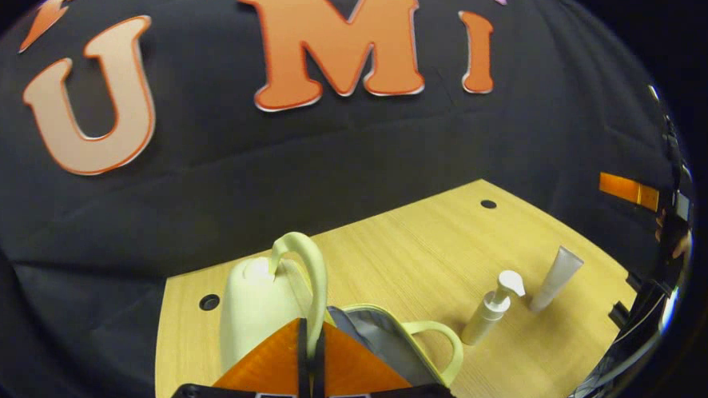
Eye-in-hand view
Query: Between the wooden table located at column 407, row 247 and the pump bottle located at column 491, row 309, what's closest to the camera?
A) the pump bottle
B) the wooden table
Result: A)
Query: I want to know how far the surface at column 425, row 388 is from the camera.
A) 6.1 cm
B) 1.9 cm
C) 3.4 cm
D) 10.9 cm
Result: A)
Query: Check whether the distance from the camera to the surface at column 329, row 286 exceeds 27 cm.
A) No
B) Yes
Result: B)
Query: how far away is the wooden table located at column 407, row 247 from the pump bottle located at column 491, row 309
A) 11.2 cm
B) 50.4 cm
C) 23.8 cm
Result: C)
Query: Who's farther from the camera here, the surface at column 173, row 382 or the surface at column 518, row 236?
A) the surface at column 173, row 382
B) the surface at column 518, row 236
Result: B)
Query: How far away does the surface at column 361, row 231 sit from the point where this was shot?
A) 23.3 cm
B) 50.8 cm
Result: B)
